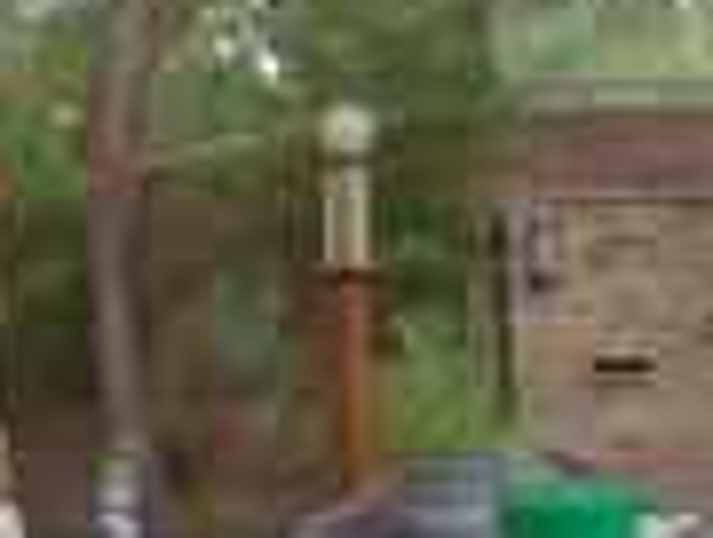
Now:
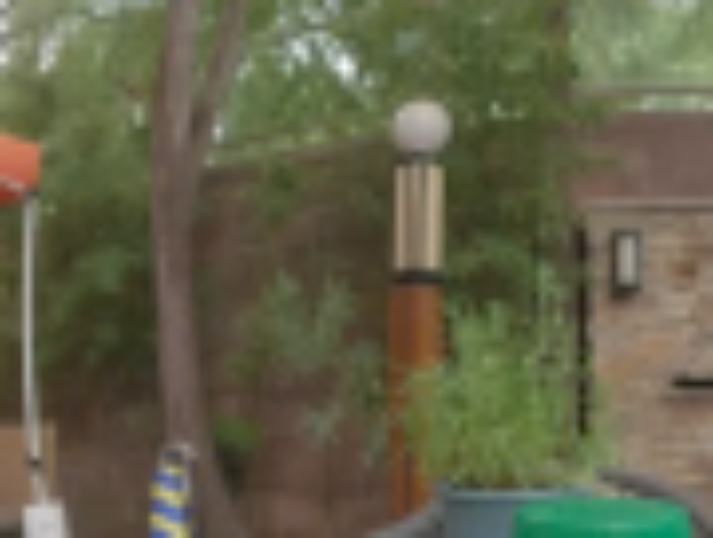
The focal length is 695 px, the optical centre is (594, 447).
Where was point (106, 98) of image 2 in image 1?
[44, 106]
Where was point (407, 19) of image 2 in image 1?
[331, 22]
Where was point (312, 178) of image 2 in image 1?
[244, 181]
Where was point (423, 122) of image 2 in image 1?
[351, 129]
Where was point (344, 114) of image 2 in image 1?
[269, 114]
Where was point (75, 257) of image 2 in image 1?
[15, 265]
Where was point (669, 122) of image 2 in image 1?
[584, 117]
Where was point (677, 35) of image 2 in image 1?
[595, 24]
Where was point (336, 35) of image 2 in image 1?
[259, 35]
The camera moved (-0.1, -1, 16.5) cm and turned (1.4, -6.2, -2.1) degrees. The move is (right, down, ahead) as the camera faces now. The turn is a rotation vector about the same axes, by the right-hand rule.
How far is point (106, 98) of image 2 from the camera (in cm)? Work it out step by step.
Same point in image 1: (44, 106)
Lens distortion: too large to triangulate
Depth ≈ 272.3 cm
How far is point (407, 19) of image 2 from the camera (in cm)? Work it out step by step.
Same point in image 1: (331, 22)
Lens distortion: too large to triangulate
Depth ≈ 269.5 cm
